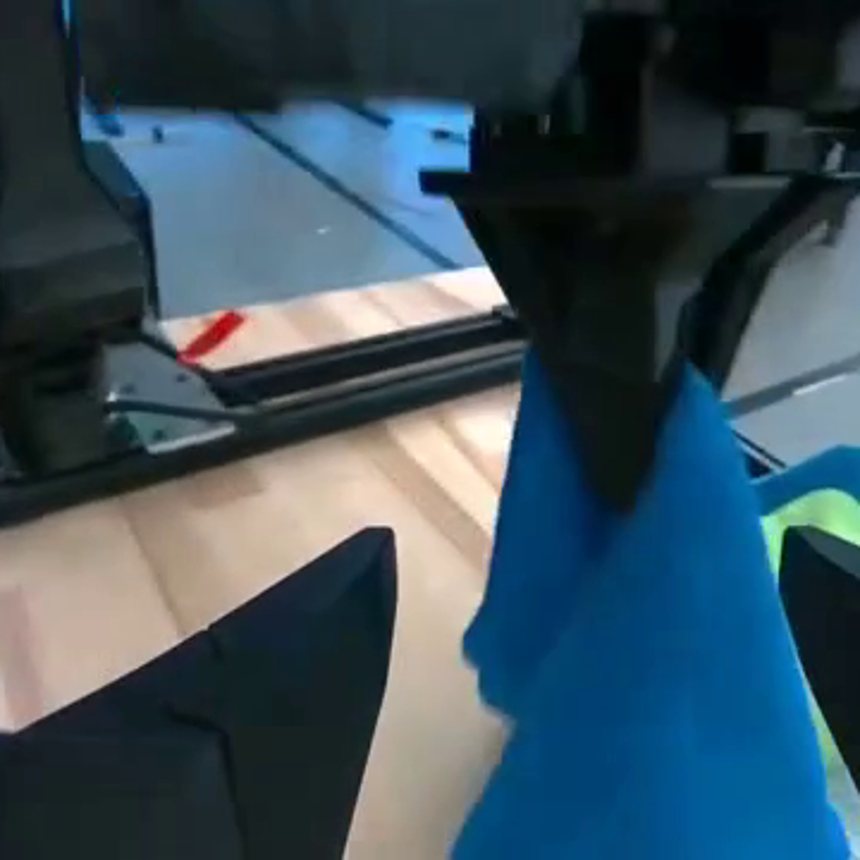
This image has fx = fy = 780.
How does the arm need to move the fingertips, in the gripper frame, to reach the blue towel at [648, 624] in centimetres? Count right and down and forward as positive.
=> [1, 3, 3]
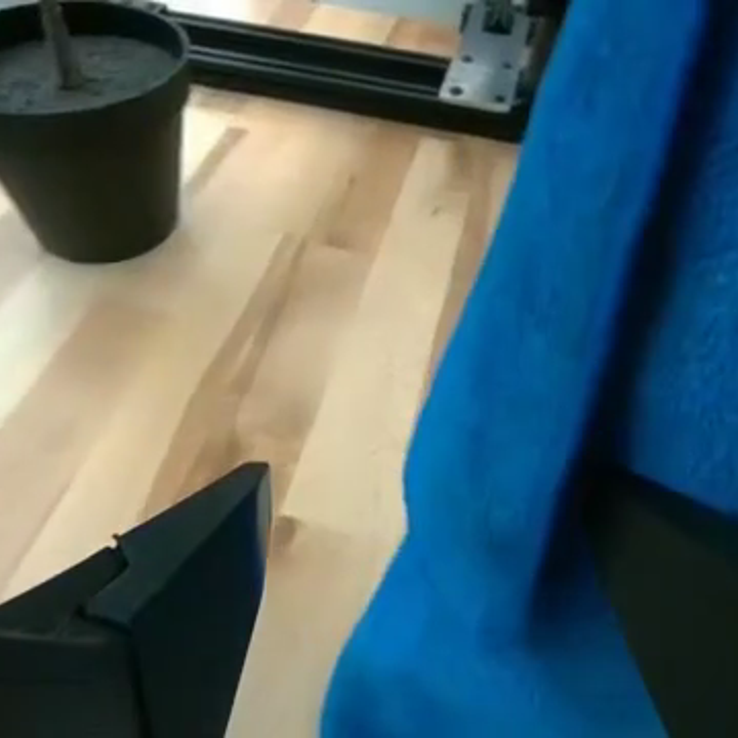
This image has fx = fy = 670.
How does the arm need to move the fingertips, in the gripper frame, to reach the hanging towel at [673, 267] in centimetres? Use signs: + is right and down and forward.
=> [3, -4, 0]
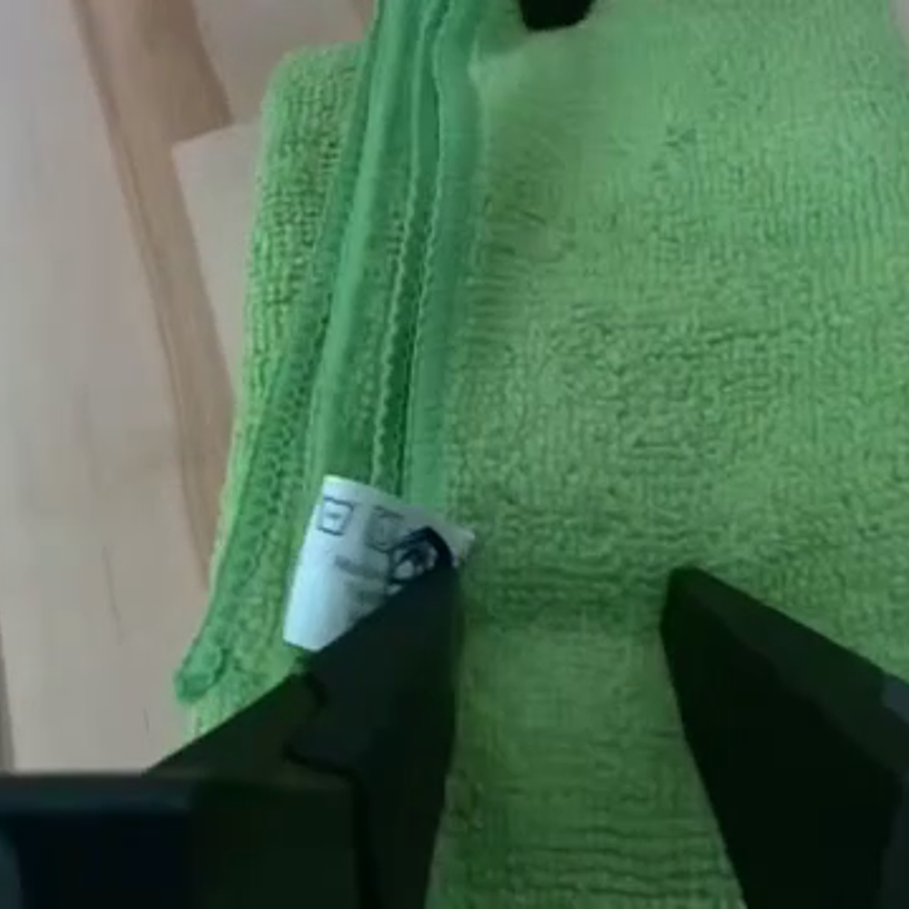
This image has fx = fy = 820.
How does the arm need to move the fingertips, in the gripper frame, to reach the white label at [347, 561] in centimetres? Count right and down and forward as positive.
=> [-3, -1, -1]
